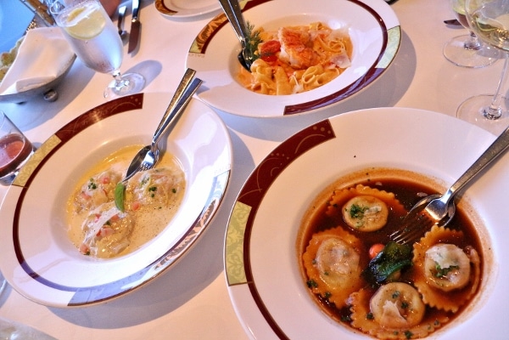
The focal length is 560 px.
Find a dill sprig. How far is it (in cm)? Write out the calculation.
Position in the image: (253, 42)
Edge pixels: (248, 21), (254, 60)
Size in pixels = √((254 - 248)² + (60 - 21)²) = 39 px
Real size ≈ 5.4 cm
Distance from the camera = focal length · real size / size in pixels = 560 · 5.4 / 39 = 77.5 cm
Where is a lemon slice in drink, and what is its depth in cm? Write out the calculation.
Position in the image: (85, 23)
Edge pixels: (65, 26), (104, 19)
Size in pixels = √((104 - 65)² + (26 - 19)²) = 40 px
Real size ≈ 5.2 cm
Distance from the camera = focal length · real size / size in pixels = 560 · 5.2 / 40 = 72.8 cm
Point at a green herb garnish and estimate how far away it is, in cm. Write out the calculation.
Position in the image: (388, 263)
Edge pixels: (366, 280), (410, 246)
Size in pixels = √((410 - 366)² + (280 - 246)²) = 56 px
Real size ≈ 5.3 cm
Distance from the camera = focal length · real size / size in pixels = 560 · 5.3 / 56 = 53.0 cm
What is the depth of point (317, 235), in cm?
56.7
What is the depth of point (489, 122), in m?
0.597
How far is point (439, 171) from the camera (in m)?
0.553
